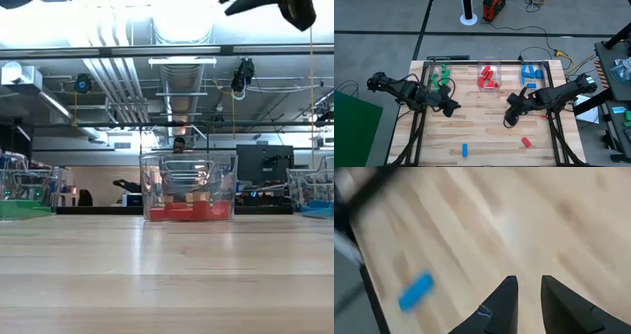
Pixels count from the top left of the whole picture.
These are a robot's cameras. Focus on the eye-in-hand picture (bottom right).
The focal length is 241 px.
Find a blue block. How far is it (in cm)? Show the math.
Pixel: (417, 293)
Opposite edges: (400, 307), (431, 276)
Size in pixels = sqrt((431 - 400)**2 + (307 - 276)**2) = 44 px
Physical size ~ 8.1 cm
Distance from the camera = focal length * physical size / size in pixels = 241 * 8.1 / 44 = 44.4 cm
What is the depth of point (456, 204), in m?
0.463
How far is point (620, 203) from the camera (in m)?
0.338
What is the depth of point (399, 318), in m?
0.438
